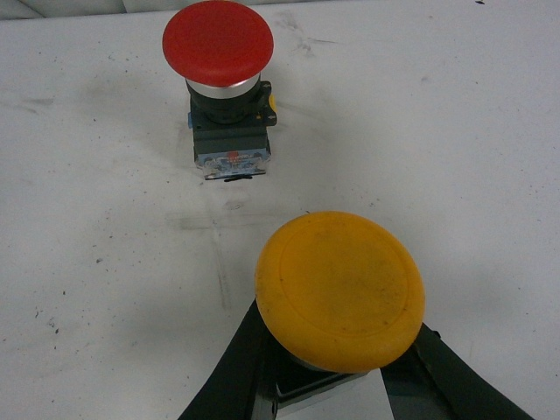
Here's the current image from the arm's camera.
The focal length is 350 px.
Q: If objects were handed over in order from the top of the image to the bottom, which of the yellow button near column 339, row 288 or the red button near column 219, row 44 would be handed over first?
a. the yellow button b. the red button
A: b.
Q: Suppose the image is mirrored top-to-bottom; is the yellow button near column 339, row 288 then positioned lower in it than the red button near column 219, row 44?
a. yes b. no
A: b.
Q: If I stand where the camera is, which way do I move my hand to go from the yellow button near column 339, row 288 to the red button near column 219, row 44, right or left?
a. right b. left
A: b.
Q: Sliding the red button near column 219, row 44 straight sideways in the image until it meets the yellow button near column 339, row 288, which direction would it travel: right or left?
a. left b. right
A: b.
